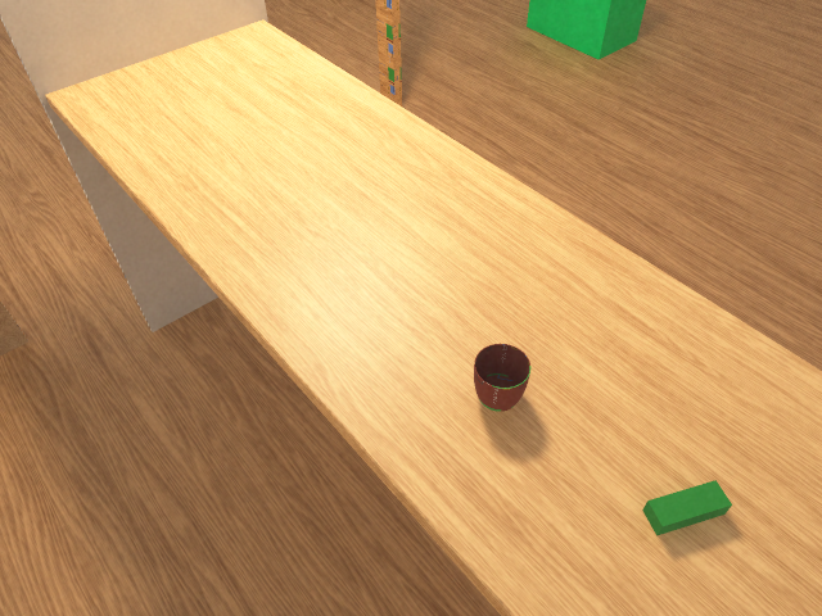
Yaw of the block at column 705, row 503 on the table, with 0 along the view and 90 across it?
75°
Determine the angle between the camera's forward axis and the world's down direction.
42°
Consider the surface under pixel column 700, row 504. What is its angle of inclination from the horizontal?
0°
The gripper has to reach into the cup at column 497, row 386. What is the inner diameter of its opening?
64 millimetres
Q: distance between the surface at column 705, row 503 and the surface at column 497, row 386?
260 millimetres
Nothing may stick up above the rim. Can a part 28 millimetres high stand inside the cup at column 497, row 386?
yes
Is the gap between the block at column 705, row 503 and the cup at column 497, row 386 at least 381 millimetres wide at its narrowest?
no
